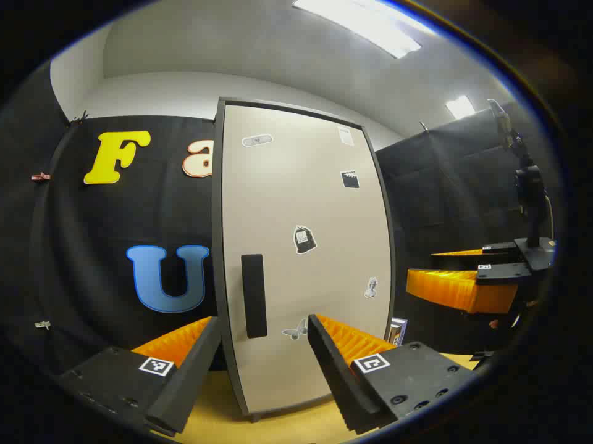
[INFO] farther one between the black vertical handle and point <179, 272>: Point <179, 272>
